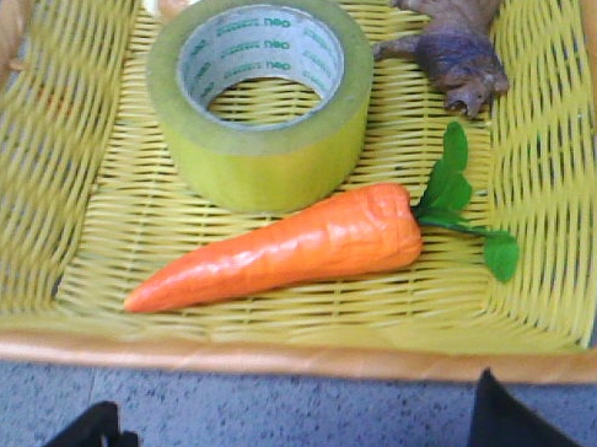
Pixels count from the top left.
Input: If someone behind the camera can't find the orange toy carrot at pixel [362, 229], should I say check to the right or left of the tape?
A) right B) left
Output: A) right
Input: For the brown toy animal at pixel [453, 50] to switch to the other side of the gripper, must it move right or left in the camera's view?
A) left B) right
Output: A) left
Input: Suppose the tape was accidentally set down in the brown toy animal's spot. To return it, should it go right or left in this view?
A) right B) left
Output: B) left
